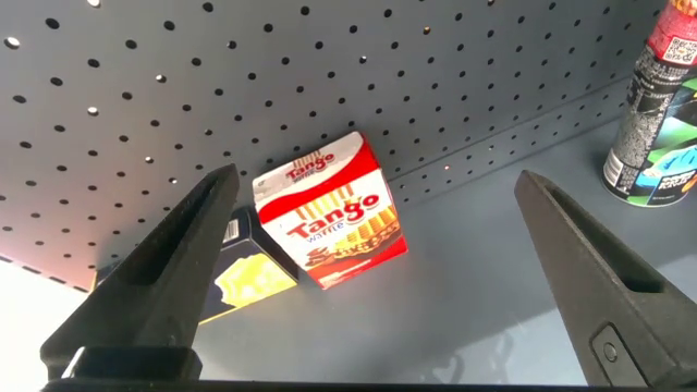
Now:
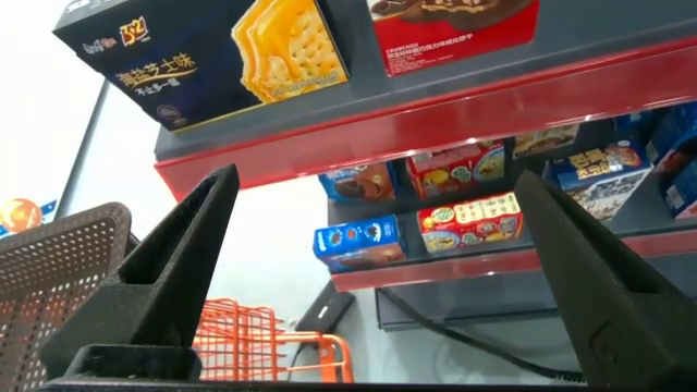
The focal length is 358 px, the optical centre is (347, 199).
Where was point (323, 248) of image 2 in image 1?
out of view
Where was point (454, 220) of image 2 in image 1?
out of view
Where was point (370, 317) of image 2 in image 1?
out of view
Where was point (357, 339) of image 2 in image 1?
out of view
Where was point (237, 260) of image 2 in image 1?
out of view
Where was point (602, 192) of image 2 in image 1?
out of view
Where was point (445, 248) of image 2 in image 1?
out of view
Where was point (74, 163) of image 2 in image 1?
out of view
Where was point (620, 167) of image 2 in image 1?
out of view
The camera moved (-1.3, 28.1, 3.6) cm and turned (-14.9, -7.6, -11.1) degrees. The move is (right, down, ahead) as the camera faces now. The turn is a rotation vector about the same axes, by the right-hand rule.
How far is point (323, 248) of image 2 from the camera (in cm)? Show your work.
In image 1: out of view, so can't triangulate
Depth by eye ≈ 56.3 cm
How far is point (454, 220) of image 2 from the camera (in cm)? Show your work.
In image 1: out of view, so can't triangulate
Depth by eye ≈ 51.3 cm
